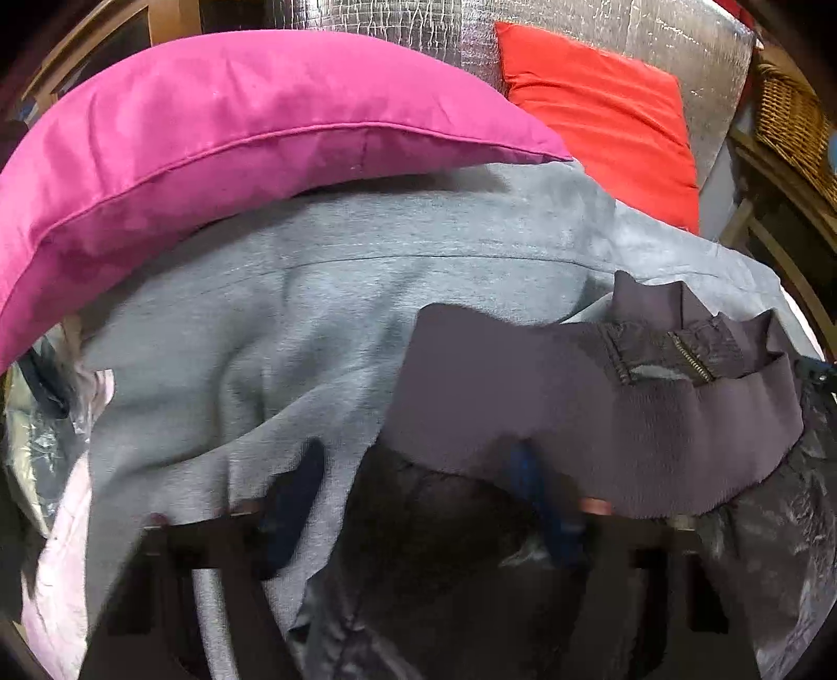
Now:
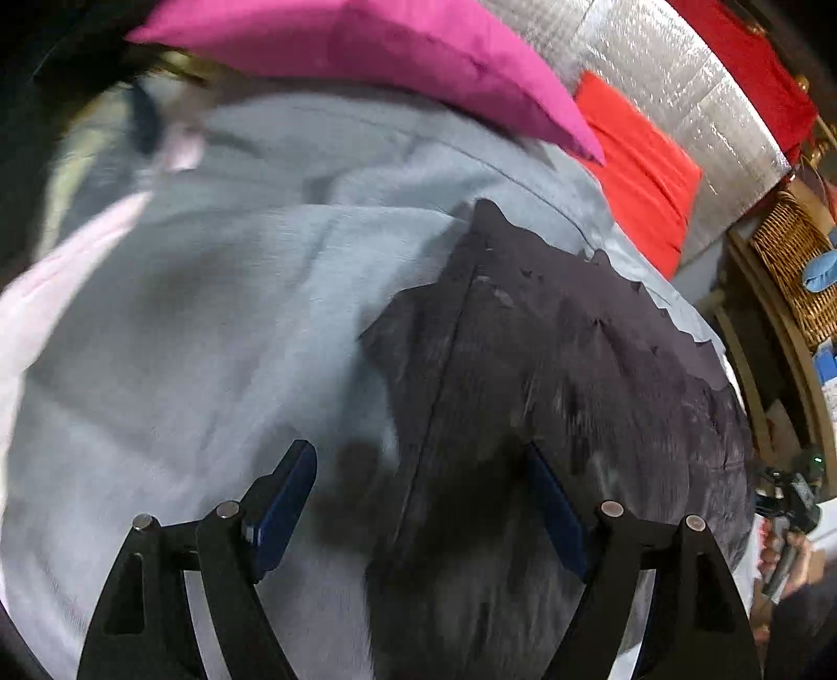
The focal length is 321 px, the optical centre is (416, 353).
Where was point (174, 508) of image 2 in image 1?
out of view
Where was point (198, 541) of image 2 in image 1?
on the gripper
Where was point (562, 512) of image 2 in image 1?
on the gripper
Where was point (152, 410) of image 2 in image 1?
out of view
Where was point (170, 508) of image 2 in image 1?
out of view
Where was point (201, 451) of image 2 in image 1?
out of view
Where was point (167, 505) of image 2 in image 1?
out of view
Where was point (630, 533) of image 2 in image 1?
on the gripper
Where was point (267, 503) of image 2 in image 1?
on the gripper
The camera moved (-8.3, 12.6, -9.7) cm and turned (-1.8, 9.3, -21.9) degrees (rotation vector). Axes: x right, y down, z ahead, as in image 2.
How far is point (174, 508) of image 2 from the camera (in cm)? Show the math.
Same point in image 1: out of view, so can't triangulate
Estimated depth ≈ 10.1 cm
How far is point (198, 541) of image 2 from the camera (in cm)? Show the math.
Same point in image 1: it moves with the camera, so can't triangulate
Estimated depth ≈ 5.3 cm
